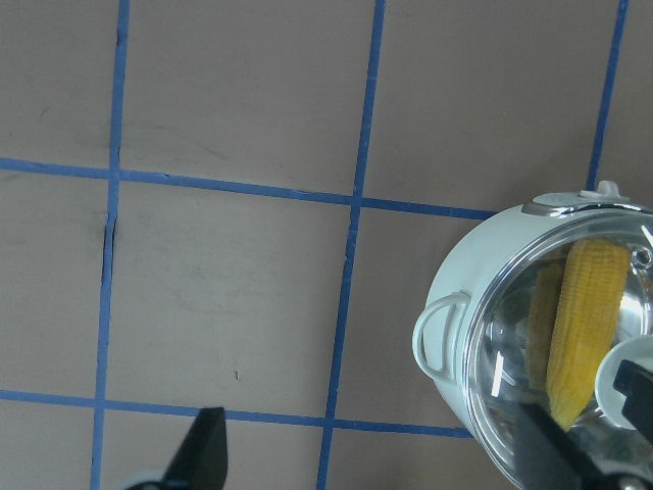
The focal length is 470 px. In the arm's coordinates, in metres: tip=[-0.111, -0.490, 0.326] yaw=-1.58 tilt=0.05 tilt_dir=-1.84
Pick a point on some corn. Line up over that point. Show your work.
Corn: at (597, 265)
Spot straight below the gripper: (326, 265)
Offset right in the picture ≈ 0.228 m
Offset up in the picture ≈ 0.009 m
Picture right, in the arm's axes = (cos(yaw), sin(yaw)) = (cos(-1.58), sin(-1.58)) = (-0.009, -1.000)
Picture up, in the arm's axes = (-sin(yaw), cos(yaw)) = (1.000, -0.009)
Move = offset right * picture right + offset up * picture up = 0.228 * (-0.009, -1.000) + 0.009 * (1.000, -0.009) = (0.007, -0.228) m
Target = tip + move = (-0.111, -0.490) + (0.007, -0.228) = (-0.104, -0.718) m
Distance to move = sqrt(0.007^2 + (-0.228)^2) = 0.228 m
Lined up already (within 0.02 m)? 0.228 >= 0.02, so no
